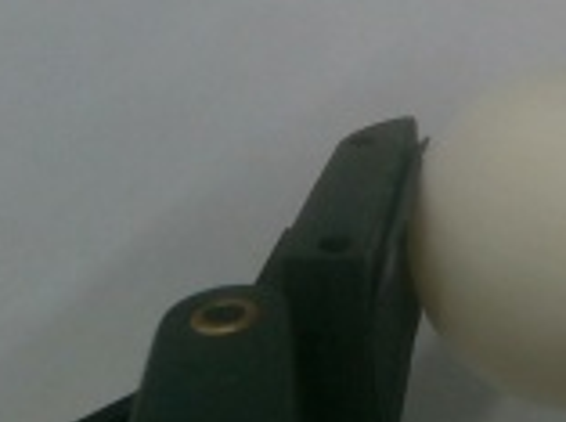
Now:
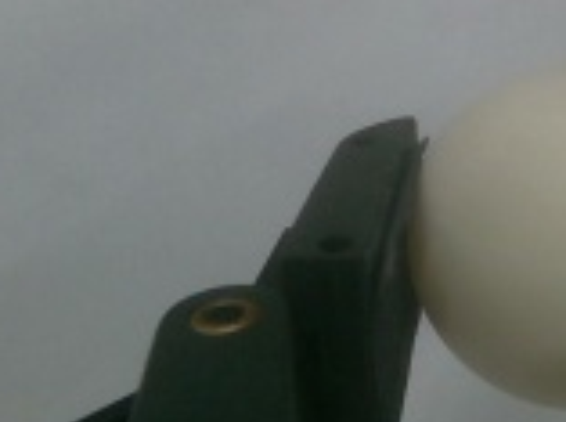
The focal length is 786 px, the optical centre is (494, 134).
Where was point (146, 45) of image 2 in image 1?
out of view
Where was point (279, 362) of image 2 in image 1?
on the gripper
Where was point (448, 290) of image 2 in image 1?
on the gripper
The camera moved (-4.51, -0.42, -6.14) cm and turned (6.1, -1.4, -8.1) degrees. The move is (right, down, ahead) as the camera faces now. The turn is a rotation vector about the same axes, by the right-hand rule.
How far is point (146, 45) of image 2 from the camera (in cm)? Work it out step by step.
Match in image 1: out of view, so can't triangulate
Estimated depth ≈ 19.8 cm
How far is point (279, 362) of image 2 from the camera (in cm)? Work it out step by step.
Match in image 1: it moves with the camera, so can't triangulate
Estimated depth ≈ 6.6 cm
